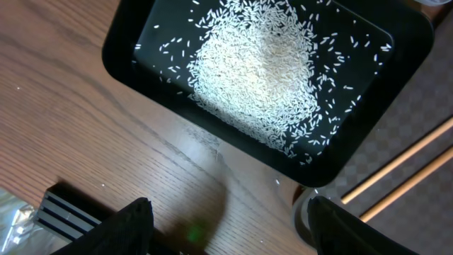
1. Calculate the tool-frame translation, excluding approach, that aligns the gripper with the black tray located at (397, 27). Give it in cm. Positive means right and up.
16, 6
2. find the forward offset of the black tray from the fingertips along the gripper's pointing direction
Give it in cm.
17
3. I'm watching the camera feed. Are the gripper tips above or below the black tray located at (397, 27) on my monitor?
below
